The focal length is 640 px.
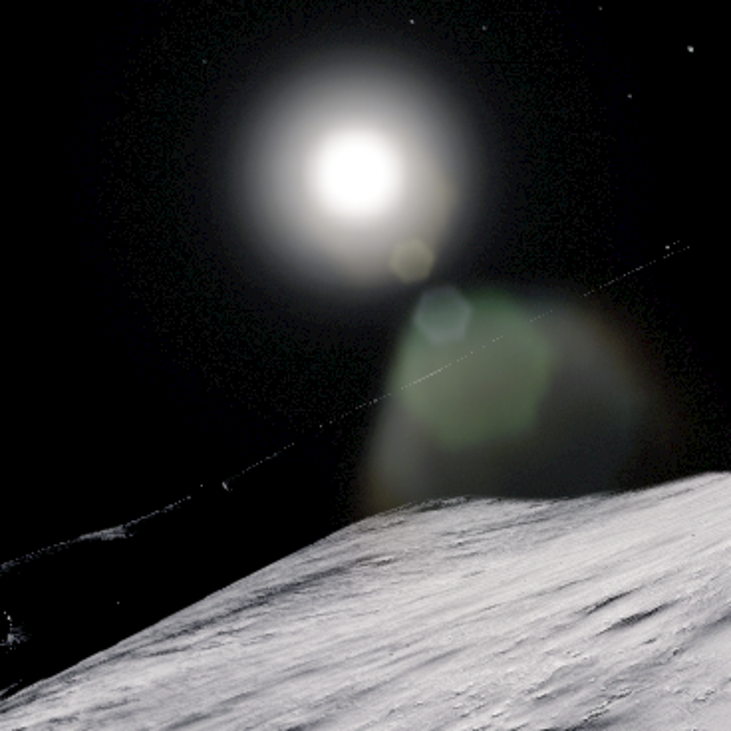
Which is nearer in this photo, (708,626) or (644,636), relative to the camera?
(708,626)

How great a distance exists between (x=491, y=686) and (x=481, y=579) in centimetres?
1136

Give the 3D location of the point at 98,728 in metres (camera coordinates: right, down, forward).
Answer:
(-5.05, 6.93, 13.94)

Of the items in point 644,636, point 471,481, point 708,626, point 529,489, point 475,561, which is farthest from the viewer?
point 471,481

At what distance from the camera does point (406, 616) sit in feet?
43.7

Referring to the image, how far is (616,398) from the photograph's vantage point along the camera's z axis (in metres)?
68.0

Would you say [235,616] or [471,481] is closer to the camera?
[235,616]

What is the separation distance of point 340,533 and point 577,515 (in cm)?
2290

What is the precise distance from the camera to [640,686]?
11.9 ft

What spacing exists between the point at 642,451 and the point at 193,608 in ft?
86.3

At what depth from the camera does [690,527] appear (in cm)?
994

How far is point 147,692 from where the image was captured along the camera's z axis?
16.4m

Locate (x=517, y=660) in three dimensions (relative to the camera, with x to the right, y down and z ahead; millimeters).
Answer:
(1311, 2436, 5563)

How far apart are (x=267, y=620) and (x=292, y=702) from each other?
15.5 m

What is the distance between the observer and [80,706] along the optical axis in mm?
18454

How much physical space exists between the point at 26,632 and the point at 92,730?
60.9m

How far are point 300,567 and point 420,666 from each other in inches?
1171

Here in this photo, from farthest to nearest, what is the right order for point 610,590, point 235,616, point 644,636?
point 235,616
point 610,590
point 644,636

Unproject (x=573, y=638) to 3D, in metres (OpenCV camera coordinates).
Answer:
(1.74, 2.21, 5.38)

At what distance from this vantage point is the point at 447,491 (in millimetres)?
46202

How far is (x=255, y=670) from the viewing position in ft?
44.0

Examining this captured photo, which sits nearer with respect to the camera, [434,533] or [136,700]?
[136,700]

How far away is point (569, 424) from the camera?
210 feet
